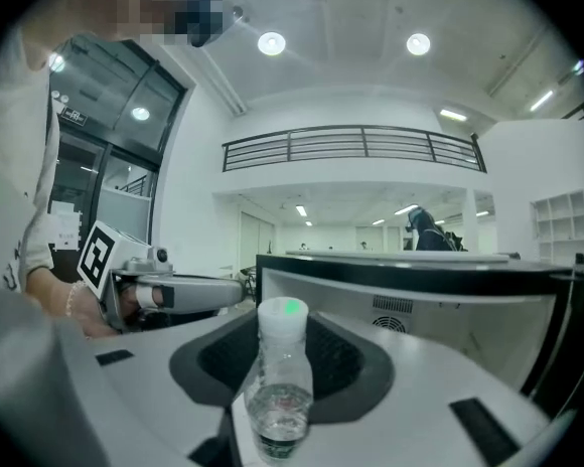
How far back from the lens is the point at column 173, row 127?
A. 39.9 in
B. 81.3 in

B. 81.3 in

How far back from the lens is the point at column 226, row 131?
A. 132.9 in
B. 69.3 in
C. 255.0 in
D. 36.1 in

A. 132.9 in

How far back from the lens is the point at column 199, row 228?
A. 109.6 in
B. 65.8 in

A. 109.6 in

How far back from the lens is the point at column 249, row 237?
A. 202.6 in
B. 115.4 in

A. 202.6 in

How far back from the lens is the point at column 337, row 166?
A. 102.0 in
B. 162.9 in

A. 102.0 in

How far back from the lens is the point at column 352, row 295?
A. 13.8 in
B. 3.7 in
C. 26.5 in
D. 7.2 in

A. 13.8 in

